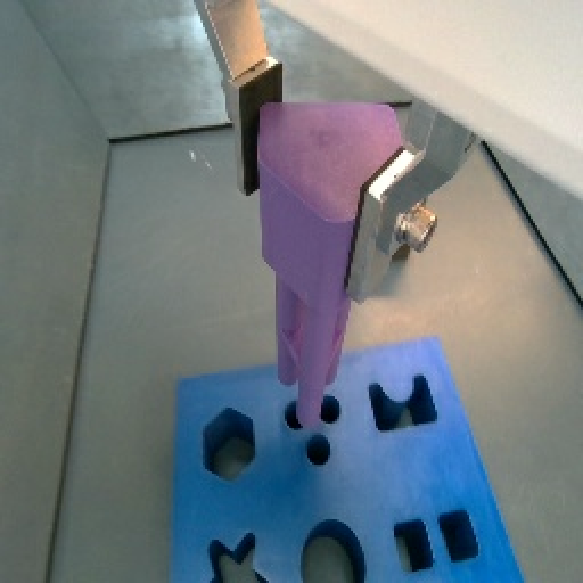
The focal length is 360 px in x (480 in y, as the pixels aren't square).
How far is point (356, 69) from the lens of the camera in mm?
574

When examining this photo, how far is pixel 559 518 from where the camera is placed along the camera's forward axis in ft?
0.963

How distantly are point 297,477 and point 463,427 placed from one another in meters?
0.134

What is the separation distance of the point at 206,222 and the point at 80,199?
151 mm

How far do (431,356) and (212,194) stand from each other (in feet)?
1.005

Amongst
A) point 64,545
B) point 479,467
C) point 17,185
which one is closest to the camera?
point 479,467

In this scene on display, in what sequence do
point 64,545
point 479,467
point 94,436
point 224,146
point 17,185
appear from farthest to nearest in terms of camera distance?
point 224,146
point 17,185
point 94,436
point 64,545
point 479,467

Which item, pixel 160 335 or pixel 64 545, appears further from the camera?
pixel 160 335

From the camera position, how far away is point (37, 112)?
1.371 ft

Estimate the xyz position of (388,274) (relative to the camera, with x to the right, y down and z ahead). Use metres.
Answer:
(0.119, -0.017, 0.409)

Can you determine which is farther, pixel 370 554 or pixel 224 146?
pixel 224 146

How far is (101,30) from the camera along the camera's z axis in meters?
0.484

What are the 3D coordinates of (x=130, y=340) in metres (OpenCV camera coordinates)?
(-0.160, 0.036, 0.369)

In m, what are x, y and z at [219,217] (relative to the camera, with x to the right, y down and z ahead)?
(-0.082, -0.072, 0.449)

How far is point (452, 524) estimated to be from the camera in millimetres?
267

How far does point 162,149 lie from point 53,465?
339mm

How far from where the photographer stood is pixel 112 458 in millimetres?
314

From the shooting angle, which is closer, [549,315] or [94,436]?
[94,436]

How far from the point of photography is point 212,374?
0.297 m

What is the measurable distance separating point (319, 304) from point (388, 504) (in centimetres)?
15.2

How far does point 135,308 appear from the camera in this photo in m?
0.386

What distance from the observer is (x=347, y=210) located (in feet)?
0.416

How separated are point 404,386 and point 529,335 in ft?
0.590
